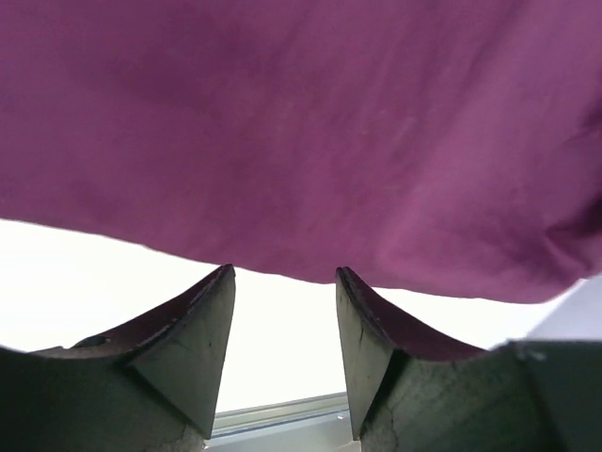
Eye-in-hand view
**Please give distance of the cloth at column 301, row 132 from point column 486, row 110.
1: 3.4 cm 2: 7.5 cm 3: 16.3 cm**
3

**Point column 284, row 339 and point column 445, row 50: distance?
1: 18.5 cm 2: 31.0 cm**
2

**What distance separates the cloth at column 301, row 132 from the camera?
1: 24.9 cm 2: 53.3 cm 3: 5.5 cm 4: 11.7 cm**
1

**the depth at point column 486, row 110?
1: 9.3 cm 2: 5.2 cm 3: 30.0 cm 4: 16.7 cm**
3

